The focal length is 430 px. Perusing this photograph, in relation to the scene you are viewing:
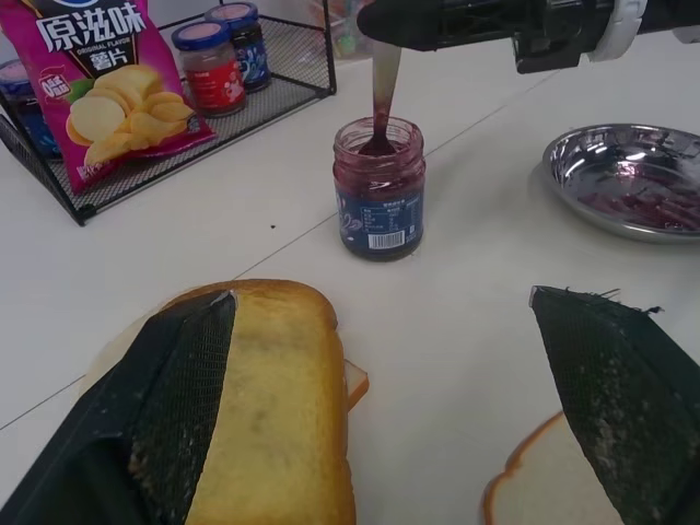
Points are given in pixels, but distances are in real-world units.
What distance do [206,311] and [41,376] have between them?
0.224 m

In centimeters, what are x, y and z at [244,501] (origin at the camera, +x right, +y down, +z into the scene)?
(-3.9, 8.8, 15.9)

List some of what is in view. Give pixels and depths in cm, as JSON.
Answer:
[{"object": "jam jar", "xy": [380, 188], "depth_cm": 24.7}, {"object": "spoon", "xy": [382, 98], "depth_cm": 24.8}]

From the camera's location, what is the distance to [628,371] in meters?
0.069

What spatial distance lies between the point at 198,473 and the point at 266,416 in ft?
0.370

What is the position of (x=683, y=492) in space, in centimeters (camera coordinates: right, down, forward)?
(4.7, 3.2, 6.1)

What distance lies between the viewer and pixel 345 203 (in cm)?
26.5

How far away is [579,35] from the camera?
0.603 feet

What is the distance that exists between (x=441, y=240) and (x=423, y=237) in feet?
0.040

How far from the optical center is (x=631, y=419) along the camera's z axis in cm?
6.8

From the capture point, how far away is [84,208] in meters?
0.352

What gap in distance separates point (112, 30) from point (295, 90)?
0.708 ft

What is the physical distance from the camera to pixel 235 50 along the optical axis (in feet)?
1.510

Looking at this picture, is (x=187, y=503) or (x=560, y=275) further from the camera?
(x=560, y=275)

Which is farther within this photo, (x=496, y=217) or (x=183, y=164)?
(x=183, y=164)

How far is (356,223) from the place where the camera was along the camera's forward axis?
269 millimetres

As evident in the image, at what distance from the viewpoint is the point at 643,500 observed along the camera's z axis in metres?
0.066

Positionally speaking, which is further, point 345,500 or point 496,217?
point 496,217
